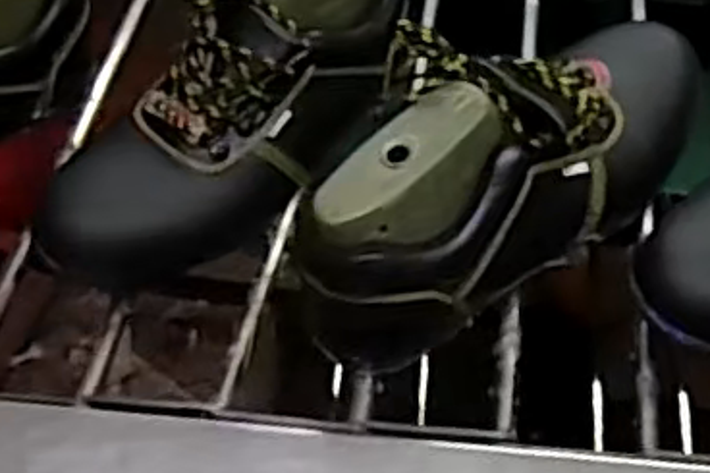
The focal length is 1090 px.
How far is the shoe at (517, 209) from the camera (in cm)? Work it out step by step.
Edge pixels: (300, 293), (690, 45)
Physical size across the line of sight ≈ 24.7 cm
Size in pixels = √((690 − 300)² + (293 − 45)²) = 462 px
Distance from the camera = focal length × physical size / size in pixels = 1090 × 24.7 / 462 = 58.3 cm
